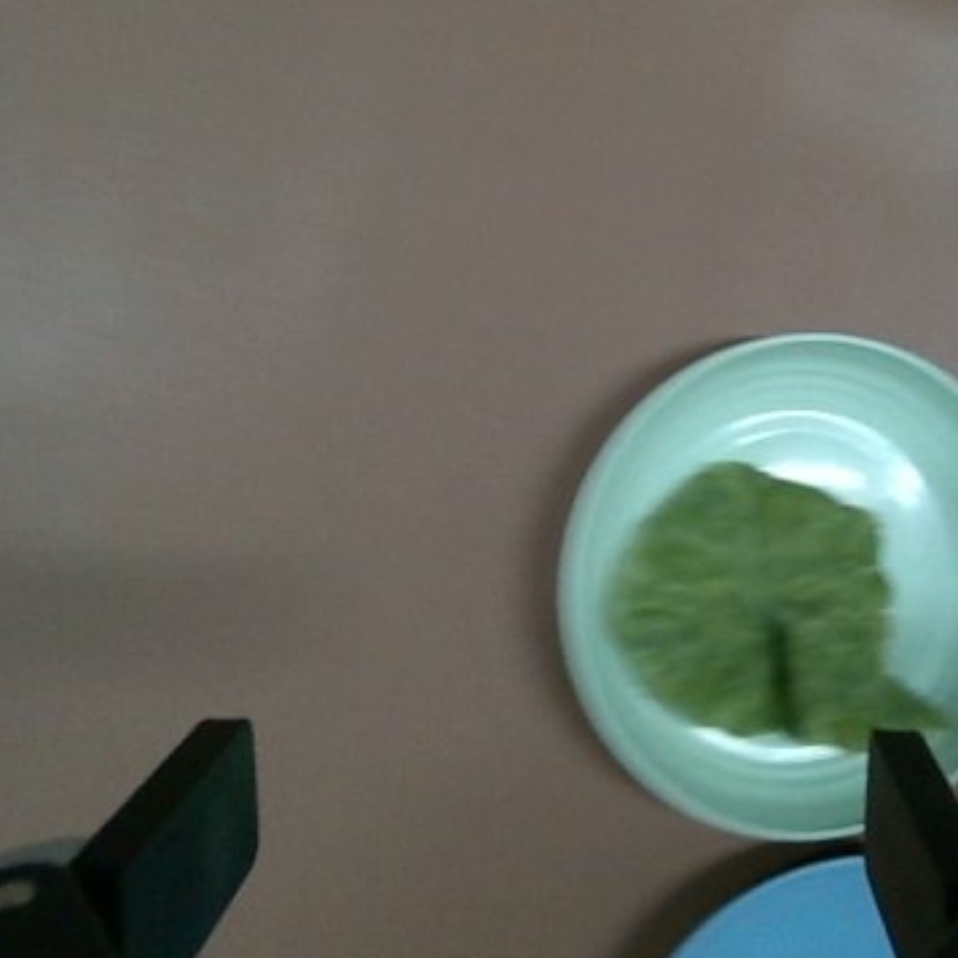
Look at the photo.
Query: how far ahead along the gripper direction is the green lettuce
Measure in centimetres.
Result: About 25.4 centimetres.
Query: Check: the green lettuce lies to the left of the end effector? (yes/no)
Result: No.
